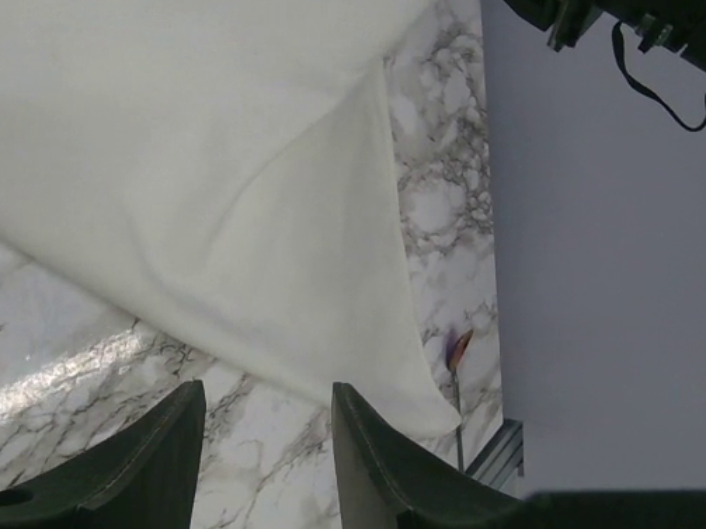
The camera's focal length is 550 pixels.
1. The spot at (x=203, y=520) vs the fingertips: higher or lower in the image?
Lower.
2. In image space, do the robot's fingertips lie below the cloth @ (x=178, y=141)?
Yes.
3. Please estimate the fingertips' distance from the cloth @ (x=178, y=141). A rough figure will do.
About 21 cm.
